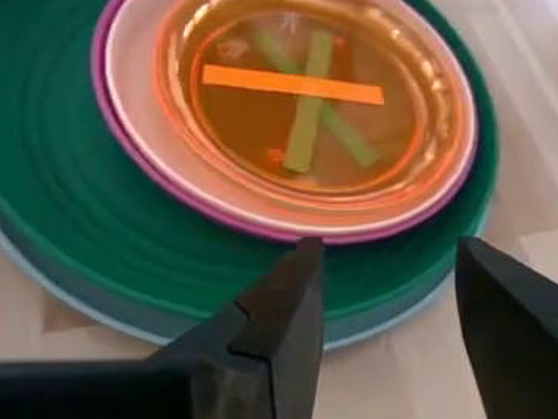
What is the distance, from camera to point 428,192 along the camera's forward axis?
22.6 centimetres

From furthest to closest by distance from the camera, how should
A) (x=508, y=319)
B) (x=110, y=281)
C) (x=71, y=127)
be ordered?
(x=71, y=127), (x=110, y=281), (x=508, y=319)

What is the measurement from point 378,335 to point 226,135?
0.115 meters

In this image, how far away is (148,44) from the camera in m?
0.246

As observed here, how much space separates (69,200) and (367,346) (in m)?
0.141

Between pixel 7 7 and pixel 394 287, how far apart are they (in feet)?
0.683

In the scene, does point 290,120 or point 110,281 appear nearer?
point 110,281

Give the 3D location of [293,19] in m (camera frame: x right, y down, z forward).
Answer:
(0.009, -0.107, 0.283)

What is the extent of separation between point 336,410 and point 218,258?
0.080 meters

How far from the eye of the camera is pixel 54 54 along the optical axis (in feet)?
0.814

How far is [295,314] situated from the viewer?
7.6 centimetres

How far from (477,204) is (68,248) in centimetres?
17.4

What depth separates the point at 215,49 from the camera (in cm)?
26.1

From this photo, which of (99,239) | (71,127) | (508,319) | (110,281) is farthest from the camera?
(71,127)

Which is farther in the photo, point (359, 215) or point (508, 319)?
point (359, 215)

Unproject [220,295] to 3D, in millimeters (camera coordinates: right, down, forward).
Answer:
(-22, 33, 205)

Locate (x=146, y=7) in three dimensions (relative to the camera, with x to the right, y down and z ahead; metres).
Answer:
(-0.063, -0.098, 0.251)

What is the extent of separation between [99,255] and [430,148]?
6.19 inches

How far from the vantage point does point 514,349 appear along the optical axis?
7.6cm

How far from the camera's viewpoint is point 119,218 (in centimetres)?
22.6

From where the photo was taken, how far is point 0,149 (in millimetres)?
213

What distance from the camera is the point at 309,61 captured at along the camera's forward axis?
0.274 meters
